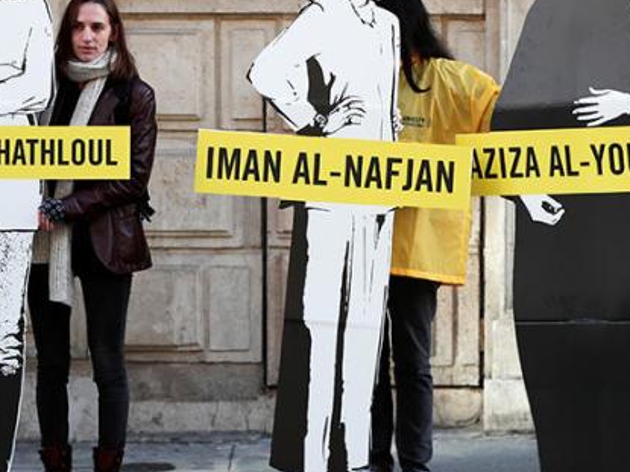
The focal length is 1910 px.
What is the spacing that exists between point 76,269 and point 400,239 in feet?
3.92

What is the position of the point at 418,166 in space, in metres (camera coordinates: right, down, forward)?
(0.36, -0.25, 6.75)

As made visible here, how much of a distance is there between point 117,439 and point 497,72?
287 centimetres

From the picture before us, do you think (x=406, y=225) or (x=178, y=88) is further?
(x=178, y=88)

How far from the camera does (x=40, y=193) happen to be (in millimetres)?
6895

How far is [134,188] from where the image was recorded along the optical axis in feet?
22.8

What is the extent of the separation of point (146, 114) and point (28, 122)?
434 mm

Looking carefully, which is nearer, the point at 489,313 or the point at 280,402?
the point at 280,402

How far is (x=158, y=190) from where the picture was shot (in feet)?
29.2

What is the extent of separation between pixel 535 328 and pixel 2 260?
76.6 inches

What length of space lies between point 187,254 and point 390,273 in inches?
79.8

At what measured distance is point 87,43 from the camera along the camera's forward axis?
697 centimetres

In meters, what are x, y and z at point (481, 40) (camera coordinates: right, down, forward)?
(0.78, -0.91, 8.93)

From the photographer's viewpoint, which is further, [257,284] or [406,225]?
[257,284]

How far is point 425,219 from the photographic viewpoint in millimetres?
7082

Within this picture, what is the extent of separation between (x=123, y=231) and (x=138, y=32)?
2.17 meters

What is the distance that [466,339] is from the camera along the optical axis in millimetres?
8951

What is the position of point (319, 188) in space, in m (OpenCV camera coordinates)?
(0.02, -0.17, 6.77)

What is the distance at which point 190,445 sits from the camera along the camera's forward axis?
29.0 ft

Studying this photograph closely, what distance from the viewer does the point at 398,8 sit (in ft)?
23.4

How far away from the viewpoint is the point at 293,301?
695cm
